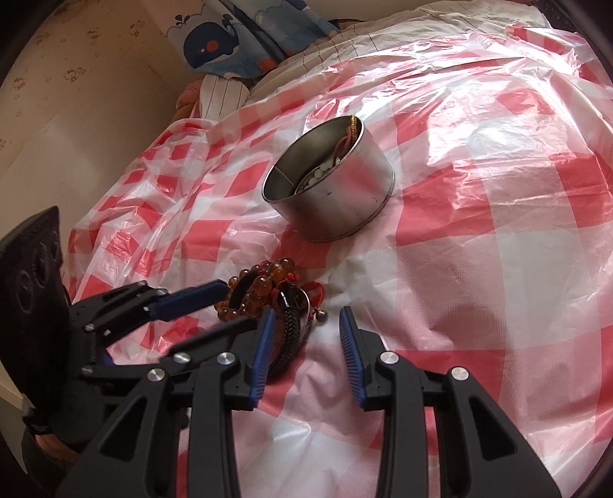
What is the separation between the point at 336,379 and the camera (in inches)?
4.49

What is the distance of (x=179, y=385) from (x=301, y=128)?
0.307 meters

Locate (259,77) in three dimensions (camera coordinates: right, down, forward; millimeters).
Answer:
(-182, -677, 688)

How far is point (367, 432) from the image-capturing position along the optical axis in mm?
89

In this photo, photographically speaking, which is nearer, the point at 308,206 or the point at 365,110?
the point at 308,206

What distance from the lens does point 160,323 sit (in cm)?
21.4

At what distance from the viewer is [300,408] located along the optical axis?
11.5 cm

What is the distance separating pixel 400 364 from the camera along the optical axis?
0.241 ft

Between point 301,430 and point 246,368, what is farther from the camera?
point 301,430

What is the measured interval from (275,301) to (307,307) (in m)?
0.020

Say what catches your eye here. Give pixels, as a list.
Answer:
- black braided bangle (289, 330)

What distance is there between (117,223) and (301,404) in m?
0.476

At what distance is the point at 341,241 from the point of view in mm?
165

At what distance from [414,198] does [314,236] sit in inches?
3.05

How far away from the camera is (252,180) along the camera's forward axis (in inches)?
11.11

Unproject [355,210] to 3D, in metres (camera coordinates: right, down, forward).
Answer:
(0.032, -0.031, 0.153)

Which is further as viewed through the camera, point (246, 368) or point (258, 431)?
point (258, 431)

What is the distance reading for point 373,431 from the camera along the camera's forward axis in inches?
3.45
